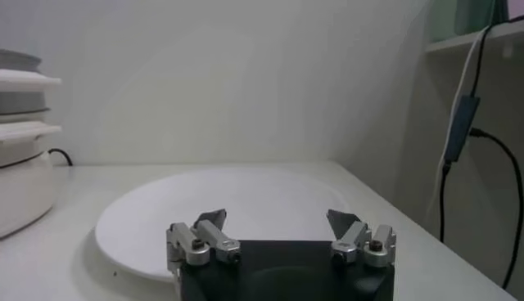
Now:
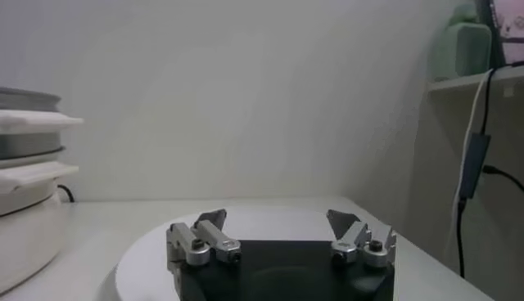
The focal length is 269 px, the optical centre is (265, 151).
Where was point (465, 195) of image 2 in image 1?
[450, 158]
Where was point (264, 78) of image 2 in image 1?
[253, 40]
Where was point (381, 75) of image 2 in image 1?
[375, 36]
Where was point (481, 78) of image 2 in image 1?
[475, 37]
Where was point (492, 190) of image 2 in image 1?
[484, 155]
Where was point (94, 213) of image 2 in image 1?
[89, 175]
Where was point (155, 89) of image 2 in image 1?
[142, 53]
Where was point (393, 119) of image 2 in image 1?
[386, 82]
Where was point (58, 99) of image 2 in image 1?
[38, 60]
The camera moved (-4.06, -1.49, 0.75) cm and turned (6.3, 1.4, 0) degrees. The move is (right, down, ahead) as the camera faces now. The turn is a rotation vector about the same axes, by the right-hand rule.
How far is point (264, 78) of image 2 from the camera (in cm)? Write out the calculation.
Match in image 1: (253, 40)
Lens distortion: small
With the camera's turn undone = (253, 40) rotated by (-6.3, -1.4, 0) degrees = (247, 73)
Parallax in x = 247 - 264 = -17 px
Pixels from centre = 247 - 265 = -18 px
Depth = (focal length * move right - pixels from centre * move ahead) / parallax = (269 * (-4.06) - (-18) * 0.75) / (-17) = (-1092.14 - (-13.5)) / (-17) = -1078.64 / (-17) = 63.4 cm
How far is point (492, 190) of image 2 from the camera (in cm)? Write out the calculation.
Match in image 1: (484, 155)
Lens distortion: small
With the camera's turn undone = (484, 155) rotated by (-6.3, -1.4, 0) degrees = (475, 184)
Parallax in x = 475 - 492 = -17 px
Pixels from centre = 475 - 265 = 210 px
Depth = (focal length * move right - pixels from centre * move ahead) / parallax = (269 * (-4.06) - 210 * 0.75) / (-17) = (-1092.14 - 157.5) / (-17) = -1249.64 / (-17) = 73.5 cm
